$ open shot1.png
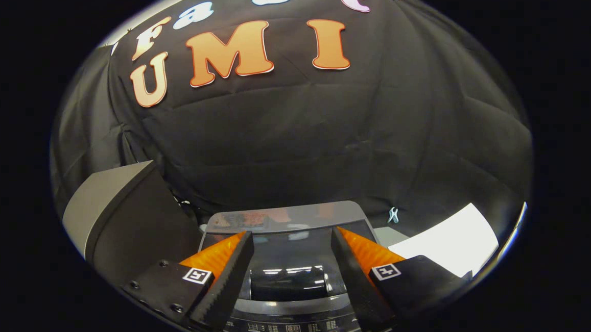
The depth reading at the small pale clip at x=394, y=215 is one hundred centimetres.
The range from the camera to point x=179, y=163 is eighty-one centimetres.
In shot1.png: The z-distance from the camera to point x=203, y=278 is six centimetres.
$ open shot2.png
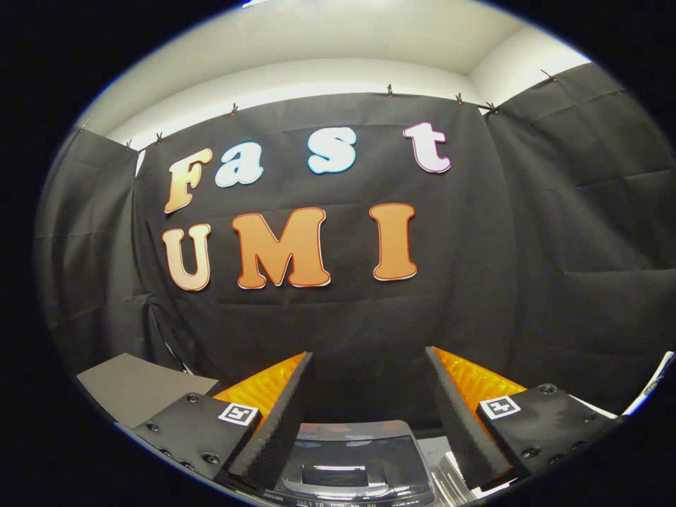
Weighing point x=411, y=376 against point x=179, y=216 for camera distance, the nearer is point x=411, y=376.
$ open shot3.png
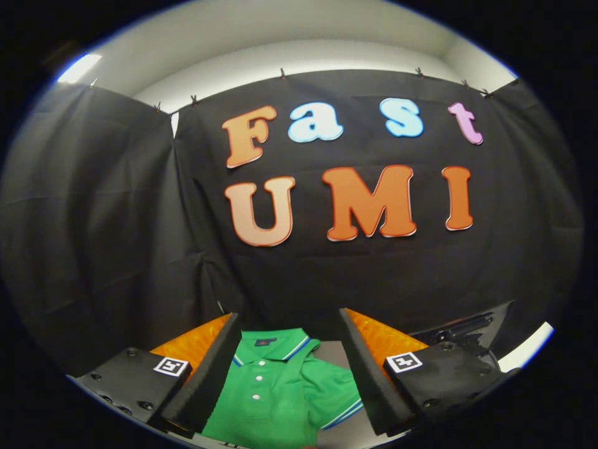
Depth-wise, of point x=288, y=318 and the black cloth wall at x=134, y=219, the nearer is the black cloth wall at x=134, y=219.
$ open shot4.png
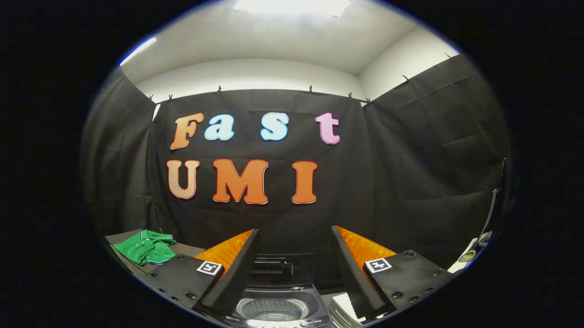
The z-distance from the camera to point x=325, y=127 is one hundred ten centimetres.
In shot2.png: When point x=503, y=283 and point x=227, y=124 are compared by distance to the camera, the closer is point x=503, y=283.
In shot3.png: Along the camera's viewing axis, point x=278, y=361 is thirty-one centimetres out.
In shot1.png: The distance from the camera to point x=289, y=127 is seventy centimetres.
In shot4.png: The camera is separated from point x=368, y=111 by one hundred twenty-four centimetres.
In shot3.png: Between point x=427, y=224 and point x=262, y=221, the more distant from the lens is point x=262, y=221.
